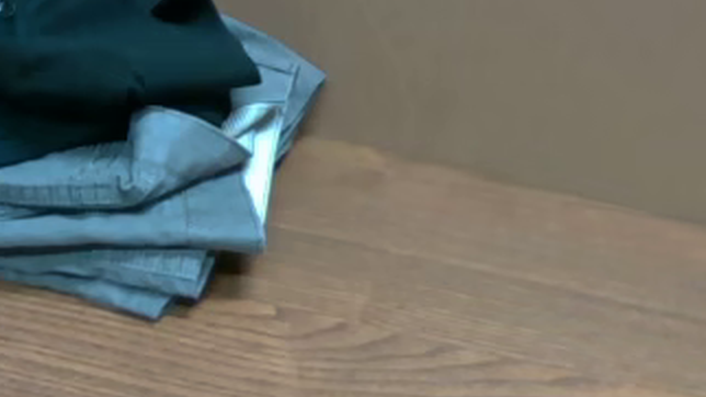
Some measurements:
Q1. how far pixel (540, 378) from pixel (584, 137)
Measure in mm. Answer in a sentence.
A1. A string stretched from pixel (540, 378) to pixel (584, 137) would measure 266 millimetres.

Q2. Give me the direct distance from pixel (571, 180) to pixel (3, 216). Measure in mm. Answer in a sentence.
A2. Between pixel (571, 180) and pixel (3, 216), the distance is 427 millimetres.

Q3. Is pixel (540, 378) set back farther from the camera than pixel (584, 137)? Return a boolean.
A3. False

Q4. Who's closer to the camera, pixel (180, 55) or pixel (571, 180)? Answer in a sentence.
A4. Of pixel (180, 55) and pixel (571, 180), the shallower in depth is pixel (180, 55).

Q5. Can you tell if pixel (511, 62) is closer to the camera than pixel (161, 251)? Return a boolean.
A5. False

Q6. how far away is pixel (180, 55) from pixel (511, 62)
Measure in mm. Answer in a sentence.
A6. The actual distance between pixel (511, 62) and pixel (180, 55) is close to 269 millimetres.

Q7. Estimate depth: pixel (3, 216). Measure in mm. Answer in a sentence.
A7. The camera's distance to pixel (3, 216) comes out to 374 millimetres.

